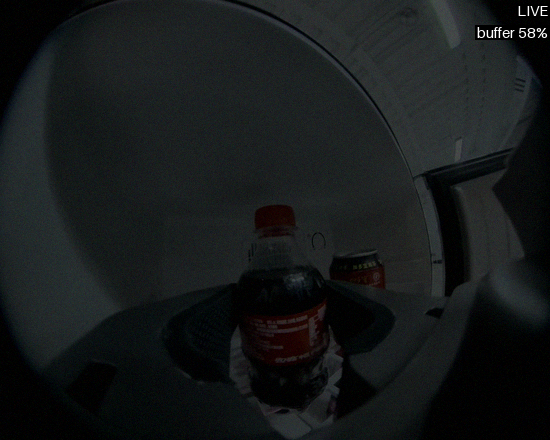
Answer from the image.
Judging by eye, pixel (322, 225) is 29.1 cm from the camera.
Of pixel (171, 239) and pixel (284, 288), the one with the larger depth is pixel (171, 239).
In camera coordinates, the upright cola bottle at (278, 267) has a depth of 9.7 cm.
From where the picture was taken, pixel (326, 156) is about 8.1 cm away.
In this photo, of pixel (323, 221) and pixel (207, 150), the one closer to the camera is pixel (207, 150).
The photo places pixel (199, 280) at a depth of 15.4 cm.
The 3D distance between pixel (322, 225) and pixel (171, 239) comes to 28.8 cm.
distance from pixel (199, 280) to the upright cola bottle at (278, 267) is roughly 13.1 cm
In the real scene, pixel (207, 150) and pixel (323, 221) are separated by 26.0 cm, point to point.
